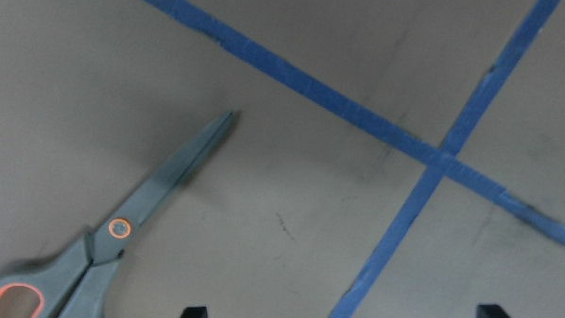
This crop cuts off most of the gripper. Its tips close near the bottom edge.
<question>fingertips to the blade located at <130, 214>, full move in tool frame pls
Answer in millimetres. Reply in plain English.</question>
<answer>Using the gripper's own axes, the move from the fingertips to the blade located at <130, 214> is 101 mm left, 23 mm up and 65 mm forward.</answer>
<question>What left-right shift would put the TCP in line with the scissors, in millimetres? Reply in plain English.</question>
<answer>I need to move sideways to line up with the scissors, and the move is 134 mm left.</answer>
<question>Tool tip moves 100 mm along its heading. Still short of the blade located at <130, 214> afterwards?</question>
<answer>No.</answer>
